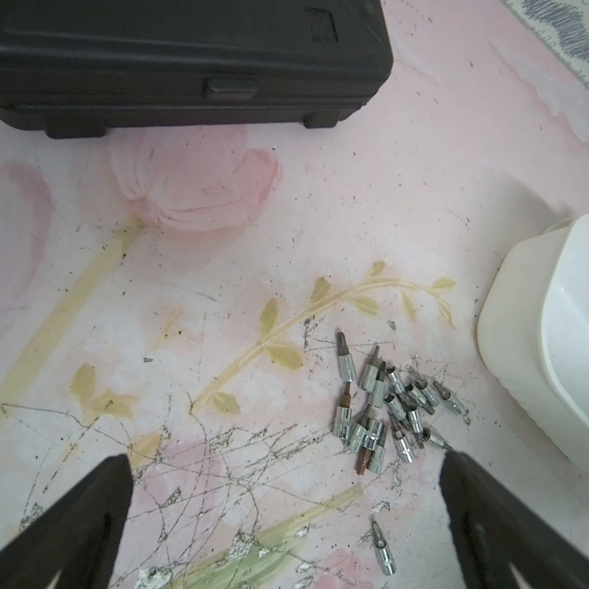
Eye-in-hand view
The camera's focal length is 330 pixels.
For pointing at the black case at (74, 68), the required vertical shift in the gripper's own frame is up.
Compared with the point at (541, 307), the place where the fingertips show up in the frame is lower.
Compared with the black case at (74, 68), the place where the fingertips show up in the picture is lower.
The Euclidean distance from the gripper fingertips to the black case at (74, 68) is 0.173 metres.
